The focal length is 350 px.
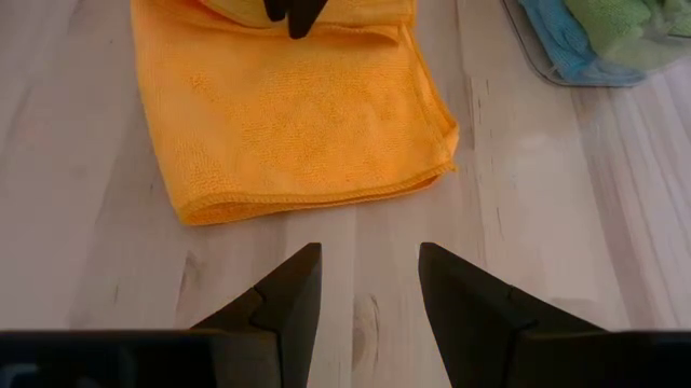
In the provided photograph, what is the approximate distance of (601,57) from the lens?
0.939ft

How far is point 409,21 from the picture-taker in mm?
269

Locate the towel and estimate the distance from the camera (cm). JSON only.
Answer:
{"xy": [293, 120], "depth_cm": 22.3}

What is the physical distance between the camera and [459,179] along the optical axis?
0.817ft

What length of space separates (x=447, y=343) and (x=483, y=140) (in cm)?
21.5

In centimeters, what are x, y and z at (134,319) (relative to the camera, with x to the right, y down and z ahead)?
(-9.8, 5.8, 16.5)

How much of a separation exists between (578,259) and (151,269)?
279mm

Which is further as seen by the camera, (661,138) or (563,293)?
(661,138)

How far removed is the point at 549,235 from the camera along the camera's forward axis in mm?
255

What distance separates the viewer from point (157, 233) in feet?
0.59

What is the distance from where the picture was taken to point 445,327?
0.288ft

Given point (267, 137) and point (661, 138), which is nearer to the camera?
point (267, 137)

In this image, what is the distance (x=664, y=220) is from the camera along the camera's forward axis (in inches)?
11.70

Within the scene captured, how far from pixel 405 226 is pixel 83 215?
0.579 feet

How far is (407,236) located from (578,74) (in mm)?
230

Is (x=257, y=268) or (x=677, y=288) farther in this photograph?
(x=677, y=288)

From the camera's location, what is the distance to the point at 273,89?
0.743 feet

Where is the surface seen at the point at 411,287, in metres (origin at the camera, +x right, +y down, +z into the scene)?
(0.042, 0.054, 0.211)
